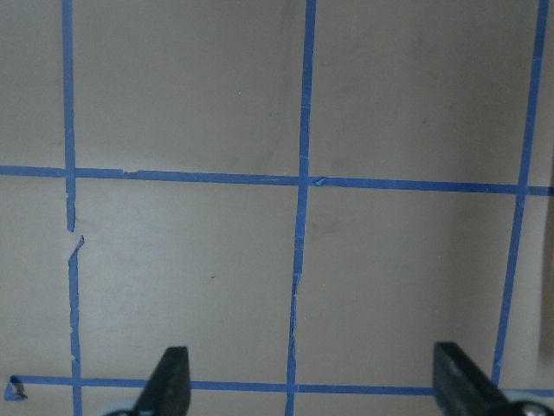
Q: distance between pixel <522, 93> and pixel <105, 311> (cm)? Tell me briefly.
Estimated: 50.7 cm.

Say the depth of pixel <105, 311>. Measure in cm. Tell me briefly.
Depth: 44.8 cm.

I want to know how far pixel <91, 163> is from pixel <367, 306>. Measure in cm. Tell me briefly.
Estimated: 33.7 cm.

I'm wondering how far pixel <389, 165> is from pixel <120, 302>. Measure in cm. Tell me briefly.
Looks like 33.0 cm.

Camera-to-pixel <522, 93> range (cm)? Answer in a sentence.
I'd say 42.0 cm.

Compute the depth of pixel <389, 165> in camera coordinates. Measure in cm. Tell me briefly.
Close to 42.9 cm.

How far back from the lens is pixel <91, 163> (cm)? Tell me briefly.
Close to 42.2 cm.

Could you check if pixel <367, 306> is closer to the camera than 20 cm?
No

